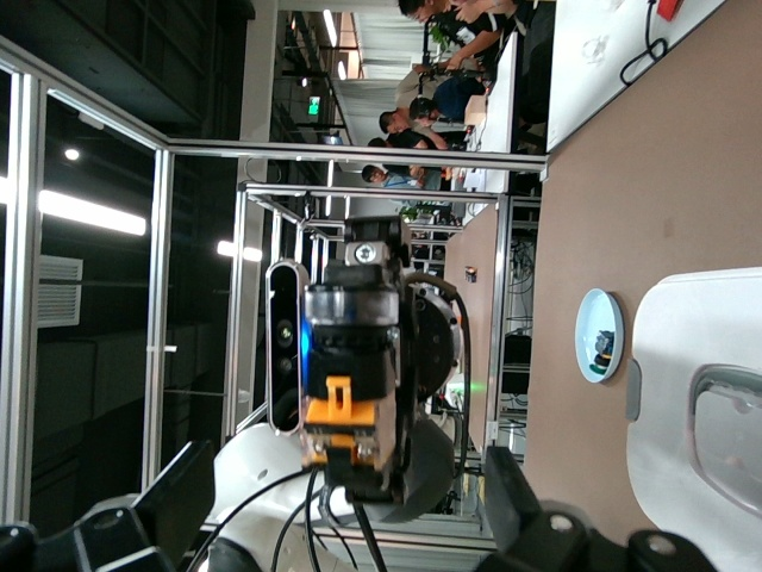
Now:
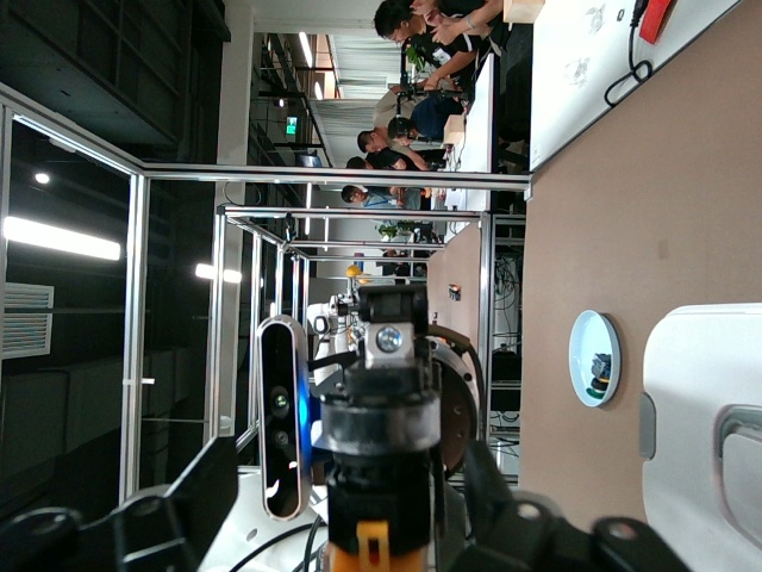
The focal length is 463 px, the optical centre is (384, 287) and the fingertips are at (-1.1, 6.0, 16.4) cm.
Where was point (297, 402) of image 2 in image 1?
[299, 336]
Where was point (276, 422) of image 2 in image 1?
[281, 350]
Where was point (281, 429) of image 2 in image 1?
[285, 356]
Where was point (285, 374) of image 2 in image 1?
[289, 310]
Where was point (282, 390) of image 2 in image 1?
[287, 323]
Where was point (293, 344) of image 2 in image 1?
[298, 285]
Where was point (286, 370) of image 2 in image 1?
[291, 306]
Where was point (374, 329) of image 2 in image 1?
[353, 246]
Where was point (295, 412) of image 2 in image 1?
[298, 345]
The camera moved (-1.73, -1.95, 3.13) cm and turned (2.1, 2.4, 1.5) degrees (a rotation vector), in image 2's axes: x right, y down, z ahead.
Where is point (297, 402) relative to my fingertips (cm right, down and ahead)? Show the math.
Same point in image 1: (299, 336)
Lens distortion: small
Without the rotation = (299, 336) rotated by (-2.1, -2.4, -1.5) degrees = (280, 356)
Parallax in y = 356 - 402 = -46 px
Pixels from centre = 356 - 287 = 69 px
Depth = (focal length * move down - pixels from centre * move ahead) / parallax = (463 * (-1.95) - 69 * 3.13) / (-46) = (-902.85 - 215.97) / (-46) = -1118.82 / (-46) = 24.3 cm
Right of the camera = (x - centre x) * depth / focal length = (297 - 384) * 24.3 / 463 = -4.6 cm
Down from the camera = (y - centre y) * depth / focal length = (402 - 287) * 24.3 / 463 = 6.0 cm
From the fingertips = (right, down, depth) - fingertips = (-4.6, 6.0, 24.3) - (-1.1, 6.0, 16.4) = (-3.5, 0.0, 7.9) cm
Is that point where the fingertips would close? no
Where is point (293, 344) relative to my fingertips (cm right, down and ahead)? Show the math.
Same point in image 1: (298, 285)
Lens distortion: small
Without the rotation = (298, 285) rotated by (-2.1, -2.4, -1.5) degrees = (278, 305)
Parallax in y = 305 - 344 = -39 px
Pixels from centre = 305 - 287 = 18 px
Depth = (focal length * move down - pixels from centre * move ahead) / parallax = (463 * (-1.95) - 18 * 3.13) / (-39) = (-902.85 - 56.34) / (-39) = -959.19 / (-39) = 24.6 cm
Right of the camera = (x - centre x) * depth / focal length = (293 - 384) * 24.6 / 463 = -4.8 cm
Down from the camera = (y - centre y) * depth / focal length = (344 - 287) * 24.6 / 463 = 3.0 cm
From the fingertips = (right, down, depth) - fingertips = (-4.8, 3.0, 24.6) - (-1.1, 6.0, 16.4) = (-3.7, -3.0, 8.2) cm
Is that point where the fingertips would close? no
